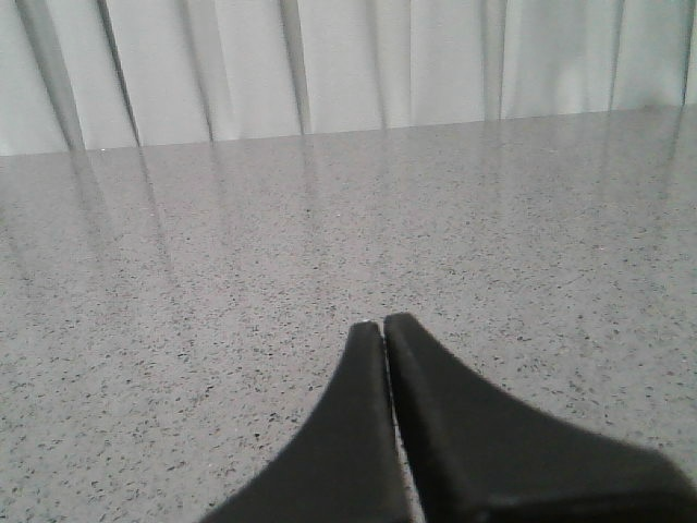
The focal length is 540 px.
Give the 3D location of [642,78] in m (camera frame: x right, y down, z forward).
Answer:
(0.394, -0.202, 0.697)

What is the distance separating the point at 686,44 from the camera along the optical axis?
683mm

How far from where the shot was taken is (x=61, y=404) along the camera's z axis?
0.269m

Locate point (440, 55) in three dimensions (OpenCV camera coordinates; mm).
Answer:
(135, -233, 695)

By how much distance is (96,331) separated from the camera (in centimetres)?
32.8

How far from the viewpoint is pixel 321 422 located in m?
0.074

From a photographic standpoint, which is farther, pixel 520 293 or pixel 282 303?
pixel 520 293

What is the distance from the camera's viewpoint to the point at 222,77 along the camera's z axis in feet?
2.399

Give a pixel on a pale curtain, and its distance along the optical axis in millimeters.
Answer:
(328, 65), 708 millimeters

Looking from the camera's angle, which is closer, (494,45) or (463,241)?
(463,241)

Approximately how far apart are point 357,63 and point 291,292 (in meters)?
0.505

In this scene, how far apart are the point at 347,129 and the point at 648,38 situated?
0.391 metres

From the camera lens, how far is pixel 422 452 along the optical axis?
0.264 feet

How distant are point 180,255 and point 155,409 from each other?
0.175m

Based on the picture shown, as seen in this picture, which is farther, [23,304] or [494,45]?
[494,45]

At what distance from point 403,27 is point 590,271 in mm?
460

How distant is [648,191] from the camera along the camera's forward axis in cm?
46.8

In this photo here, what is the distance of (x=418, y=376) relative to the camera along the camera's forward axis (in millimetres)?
85
